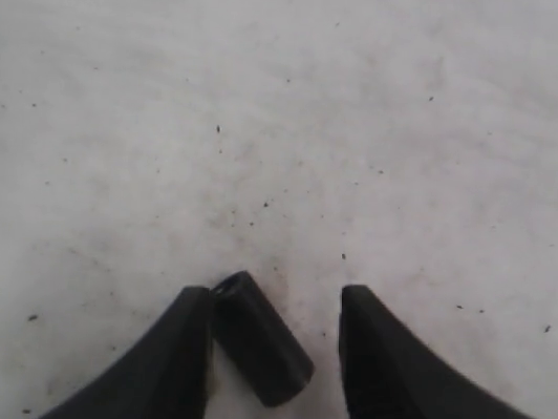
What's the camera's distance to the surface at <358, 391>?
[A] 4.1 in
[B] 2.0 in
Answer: [A] 4.1 in
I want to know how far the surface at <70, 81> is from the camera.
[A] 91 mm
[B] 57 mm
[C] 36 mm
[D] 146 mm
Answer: [D] 146 mm
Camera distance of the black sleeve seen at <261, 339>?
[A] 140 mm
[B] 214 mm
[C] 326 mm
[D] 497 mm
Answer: [A] 140 mm
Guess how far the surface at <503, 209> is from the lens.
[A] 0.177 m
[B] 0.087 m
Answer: [A] 0.177 m
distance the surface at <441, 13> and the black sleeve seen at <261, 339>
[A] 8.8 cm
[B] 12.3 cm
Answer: [B] 12.3 cm
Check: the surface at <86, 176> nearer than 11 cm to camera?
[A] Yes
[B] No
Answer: [B] No
